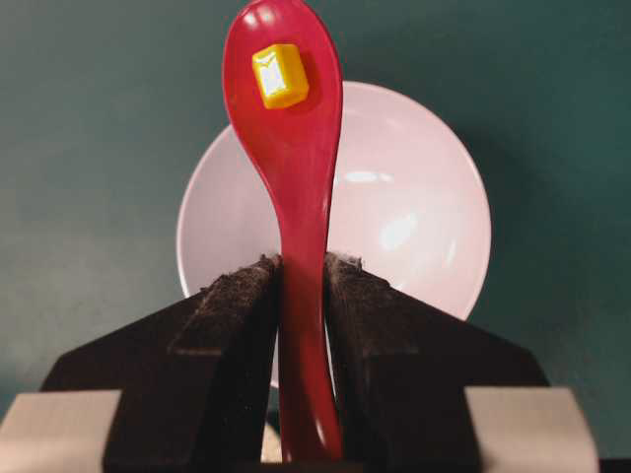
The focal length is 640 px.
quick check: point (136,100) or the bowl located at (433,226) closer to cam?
the bowl located at (433,226)

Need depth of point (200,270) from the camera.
about 31.8 centimetres

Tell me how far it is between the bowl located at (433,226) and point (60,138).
about 25.1 centimetres

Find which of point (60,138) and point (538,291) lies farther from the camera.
point (60,138)

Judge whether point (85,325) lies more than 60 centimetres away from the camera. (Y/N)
N

